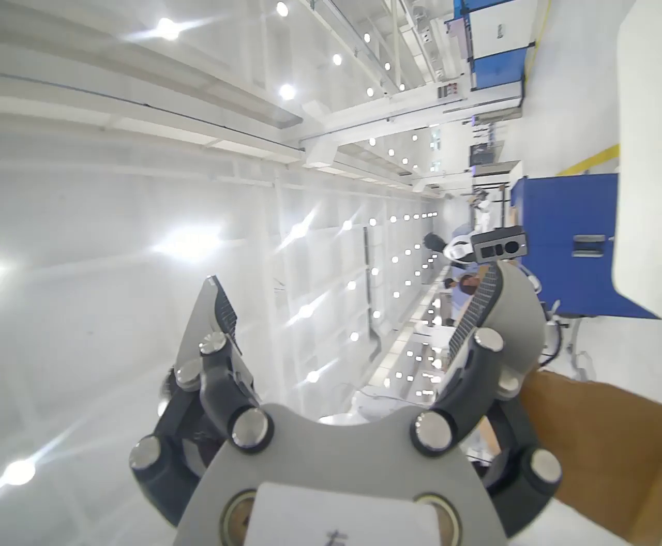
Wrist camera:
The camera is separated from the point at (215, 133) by 377.7 centimeters.
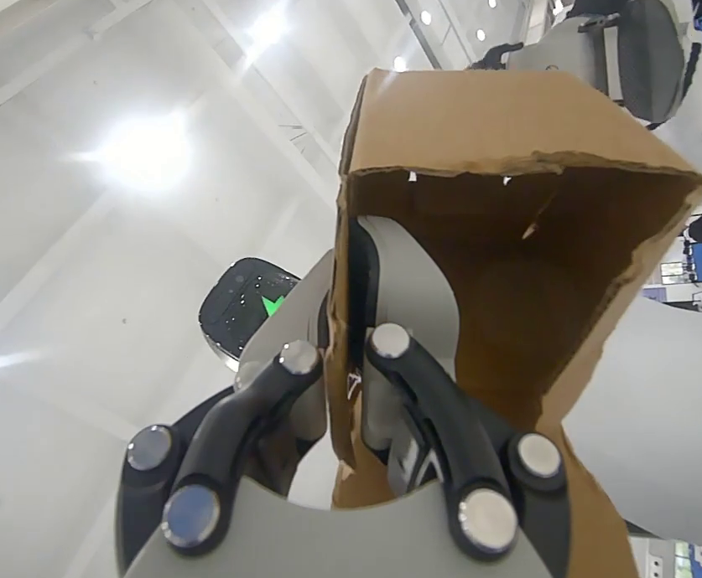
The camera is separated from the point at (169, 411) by 423.3 centimeters.
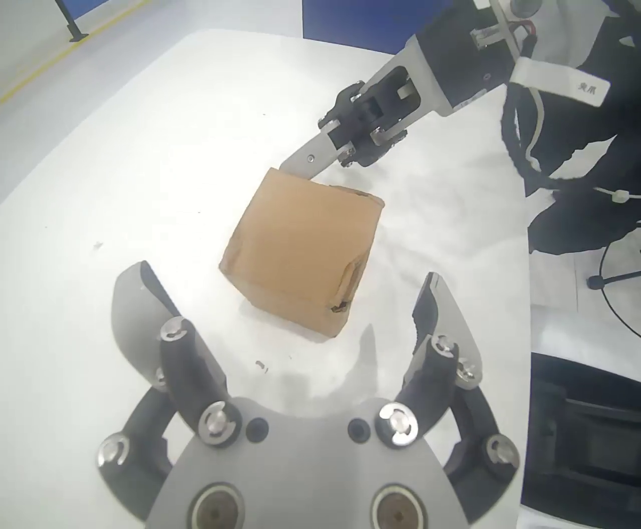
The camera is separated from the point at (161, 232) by 24.7 centimeters.
